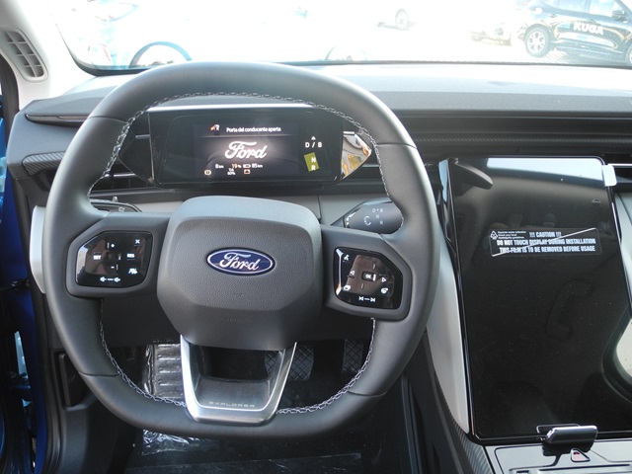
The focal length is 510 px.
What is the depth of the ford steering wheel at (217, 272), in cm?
48.9
